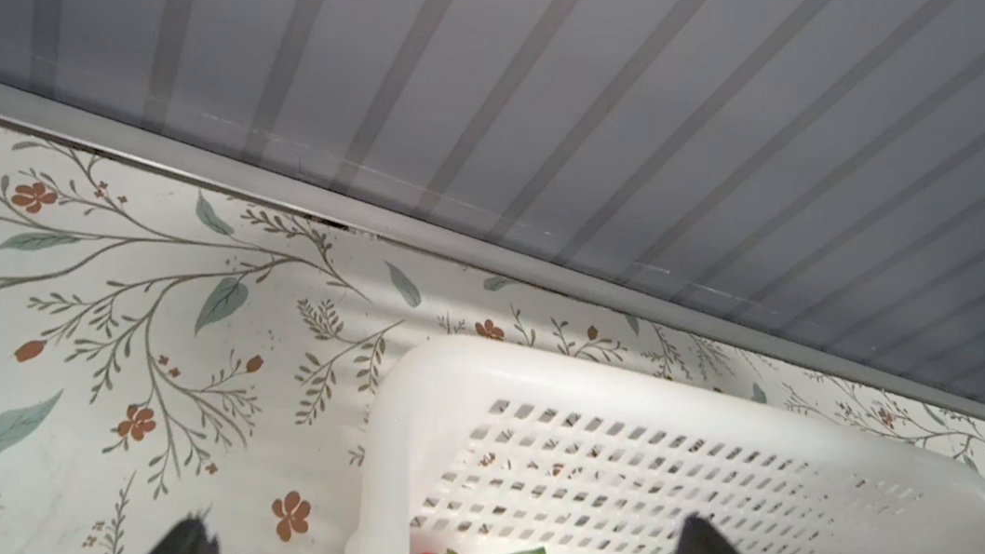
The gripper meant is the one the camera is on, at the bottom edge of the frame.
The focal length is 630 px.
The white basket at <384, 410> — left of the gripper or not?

Yes.

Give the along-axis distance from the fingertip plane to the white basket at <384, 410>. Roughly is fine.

About 3 in, forward only.

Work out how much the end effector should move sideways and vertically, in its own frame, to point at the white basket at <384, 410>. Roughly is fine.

Move 1 in left and 2 in down.

